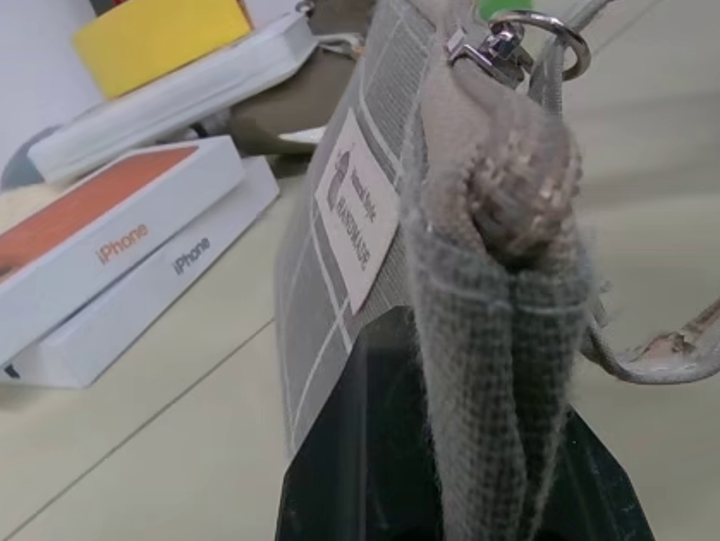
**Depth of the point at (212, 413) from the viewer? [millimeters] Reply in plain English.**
The camera sees the point at (212, 413) at a depth of 246 mm.

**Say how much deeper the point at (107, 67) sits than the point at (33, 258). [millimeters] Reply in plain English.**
The point at (107, 67) sits deeper in the scene than the point at (33, 258), by 163 mm.

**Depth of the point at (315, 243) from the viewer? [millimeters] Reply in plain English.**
The point at (315, 243) has a depth from the camera of 155 mm.

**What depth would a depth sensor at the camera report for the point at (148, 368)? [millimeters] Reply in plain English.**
The range from the camera to the point at (148, 368) is 291 mm.

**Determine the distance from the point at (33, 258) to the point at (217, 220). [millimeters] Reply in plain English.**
The point at (33, 258) and the point at (217, 220) are 97 mm apart.

